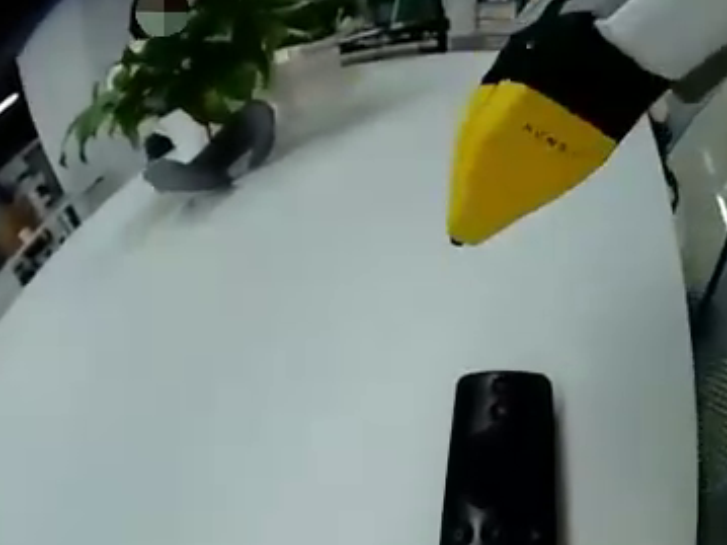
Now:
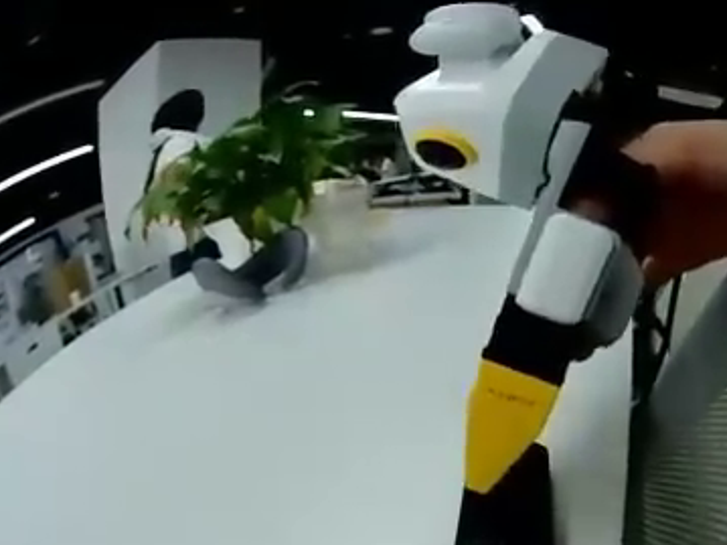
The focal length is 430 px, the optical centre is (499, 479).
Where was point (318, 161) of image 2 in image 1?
[277, 29]
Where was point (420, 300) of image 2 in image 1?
[415, 162]
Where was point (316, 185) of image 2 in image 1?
[278, 54]
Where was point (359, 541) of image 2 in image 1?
[402, 489]
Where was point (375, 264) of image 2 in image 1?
[353, 124]
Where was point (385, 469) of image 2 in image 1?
[415, 387]
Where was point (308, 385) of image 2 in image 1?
[300, 283]
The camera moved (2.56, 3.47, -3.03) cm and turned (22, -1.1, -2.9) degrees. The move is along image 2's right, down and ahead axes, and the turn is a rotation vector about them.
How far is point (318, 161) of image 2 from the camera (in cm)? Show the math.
In image 1: (277, 29)
Lens distortion: too large to triangulate
Depth by eye ≈ 44.4 cm
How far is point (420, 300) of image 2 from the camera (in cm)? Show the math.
In image 1: (415, 162)
Lens distortion: too large to triangulate
Depth by eye ≈ 41.1 cm
